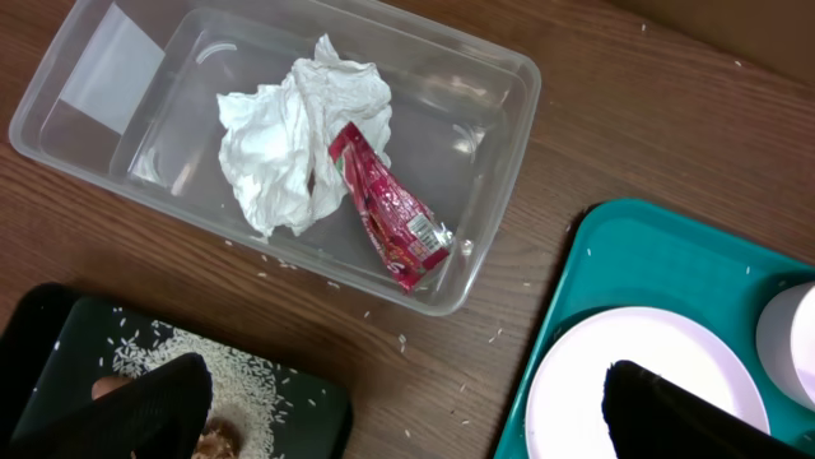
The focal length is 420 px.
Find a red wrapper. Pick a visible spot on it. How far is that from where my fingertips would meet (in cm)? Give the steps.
Where the fingertips would meet: at (405, 377), depth: about 9.5 cm
Red wrapper: at (409, 237), depth: about 34.4 cm
Forward = object depth - fingertip depth = 34.4 - 9.5 = 24.9 cm
Right of the fingertips: about 0.1 cm
Down from the fingertips: about -2.8 cm
Total distance = sqrt(forward^2 + right^2 + down^2) = sqrt(24.9^2 + 0.1^2 + (-2.8)^2) = 25.1 cm
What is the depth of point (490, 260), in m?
0.363
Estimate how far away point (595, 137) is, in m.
0.384
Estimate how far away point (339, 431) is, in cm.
33.6
